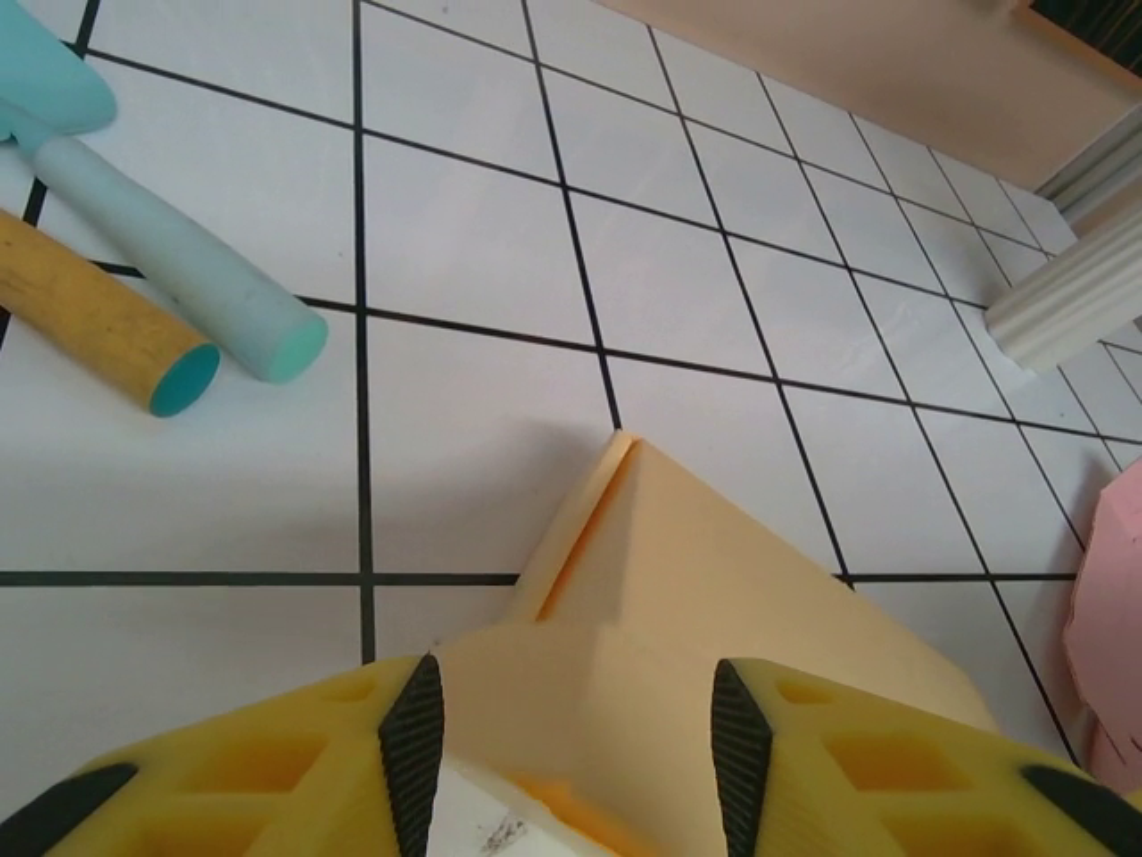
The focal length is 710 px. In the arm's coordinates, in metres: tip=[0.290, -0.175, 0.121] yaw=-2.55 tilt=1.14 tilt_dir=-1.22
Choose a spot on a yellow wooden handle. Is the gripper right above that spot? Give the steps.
Yellow wooden handle: pixel (132, 343)
Spot straight below the gripper: (366, 802)
Gap right in the picture ≈ -0.085 m
Gap up in the picture ≈ 0.100 m
Picture right, in the arm's axes = (cos(yaw), sin(yaw)) = (cos(-2.55), sin(-2.55)) = (-0.830, -0.558)
Picture up, in the arm's axes = (-sin(yaw), cos(yaw)) = (0.558, -0.830)
Move = gap right × picture right + gap up × picture up = -0.085 × (-0.830, -0.558) + 0.100 × (0.558, -0.830) = (0.126, -0.036) m
Target = tip + move = (0.290, -0.175) + (0.126, -0.036) = (0.416, -0.211) m
Length of the move = √(0.126² + (-0.036)²) = 0.131 m
Lined up (within 0.02 m)? 0.131 ≥ 0.02, so no
